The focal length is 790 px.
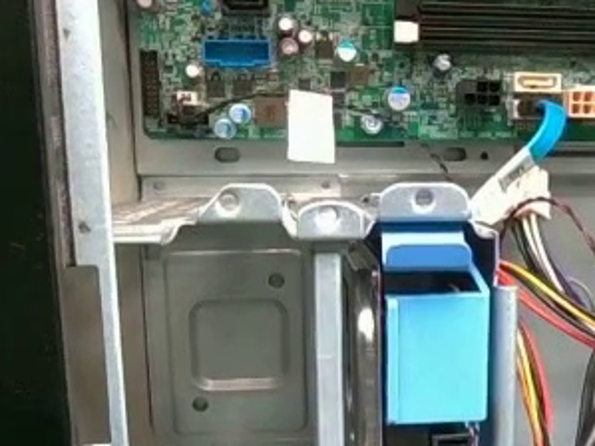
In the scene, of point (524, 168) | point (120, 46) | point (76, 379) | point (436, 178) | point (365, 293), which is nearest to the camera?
point (76, 379)

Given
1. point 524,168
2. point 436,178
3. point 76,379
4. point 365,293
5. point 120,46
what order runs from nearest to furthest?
point 76,379
point 365,293
point 524,168
point 120,46
point 436,178

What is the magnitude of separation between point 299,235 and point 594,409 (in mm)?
157

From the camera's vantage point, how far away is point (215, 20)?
0.942ft

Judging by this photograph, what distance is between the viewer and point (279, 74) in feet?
0.94

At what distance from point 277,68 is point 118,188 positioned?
0.07m

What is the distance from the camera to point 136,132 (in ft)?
0.97

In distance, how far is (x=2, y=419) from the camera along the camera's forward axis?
5.36 inches

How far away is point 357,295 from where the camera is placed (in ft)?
0.53

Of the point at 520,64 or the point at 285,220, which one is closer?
the point at 285,220

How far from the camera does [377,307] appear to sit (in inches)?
6.23

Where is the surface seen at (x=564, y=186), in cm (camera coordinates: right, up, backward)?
(10.5, 1.5, -30.3)

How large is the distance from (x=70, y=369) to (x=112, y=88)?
0.458 ft

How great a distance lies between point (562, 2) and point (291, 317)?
155mm

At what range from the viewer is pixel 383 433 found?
159 mm

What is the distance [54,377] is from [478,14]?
0.676 feet

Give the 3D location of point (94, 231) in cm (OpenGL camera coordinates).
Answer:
(-3.4, -0.2, -14.1)

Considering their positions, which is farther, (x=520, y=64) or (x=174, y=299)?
(x=174, y=299)

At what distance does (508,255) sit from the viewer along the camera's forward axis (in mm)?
298

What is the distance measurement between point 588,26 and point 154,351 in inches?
7.99

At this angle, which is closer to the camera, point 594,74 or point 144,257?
point 594,74

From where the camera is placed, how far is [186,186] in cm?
29.9

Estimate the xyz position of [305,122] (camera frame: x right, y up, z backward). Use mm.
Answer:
(3, 32, -261)
